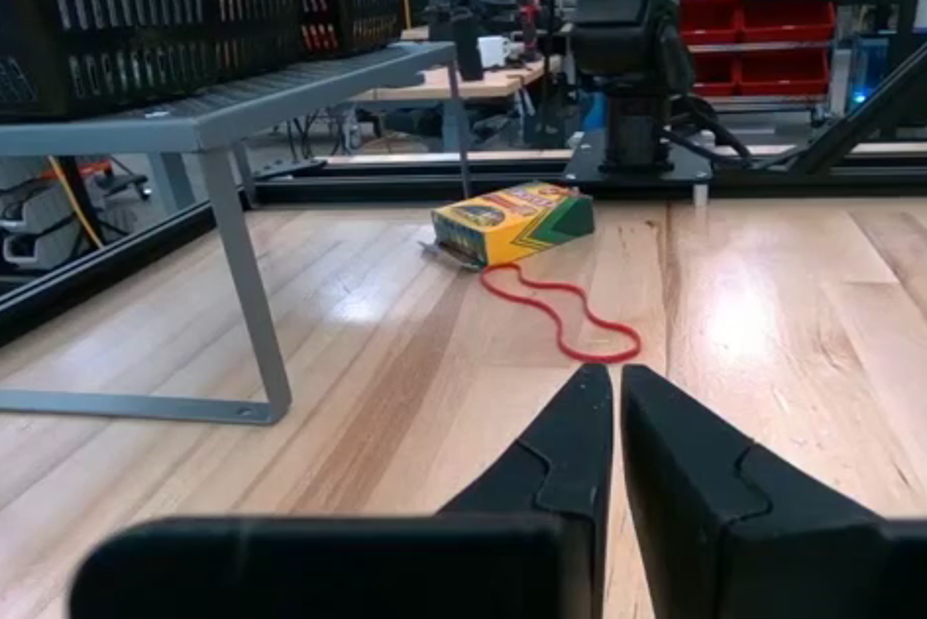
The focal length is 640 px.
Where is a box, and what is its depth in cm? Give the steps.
Pixel: (503, 225)
Opposite edges: (438, 243), (590, 203)
Size in pixels = sqrt((590 - 438)^2 + (243 - 203)^2) = 157 px
Actual size ≈ 11.5 cm
Distance = focal length * actual size / size in pixels = 640 * 11.5 / 157 = 46.9 cm
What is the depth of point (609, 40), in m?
0.483
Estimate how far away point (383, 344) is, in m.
0.348
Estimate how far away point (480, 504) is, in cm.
6.2
